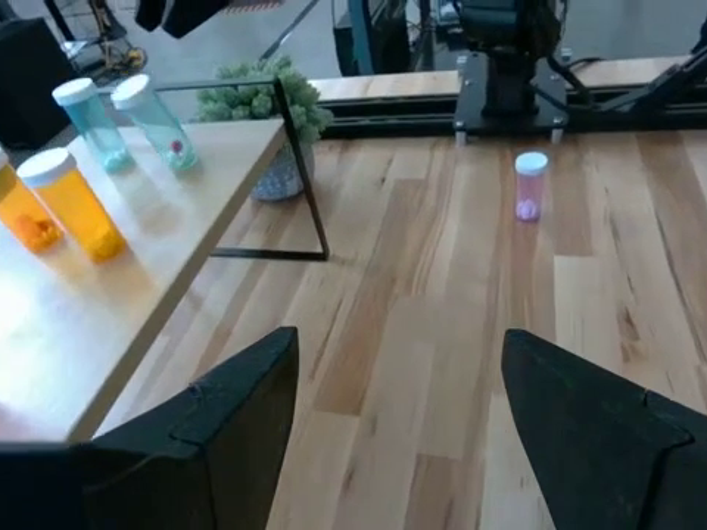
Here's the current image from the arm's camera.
Looking at the image, is the yellow medicine bottle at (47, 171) to the left or to the right of the gripper's fingertips?
(A) right
(B) left
B
So if the arm pushes the gripper 0.3 meters forward, do the fingertips end up past the yellow medicine bottle or not?
(A) Yes
(B) No
A
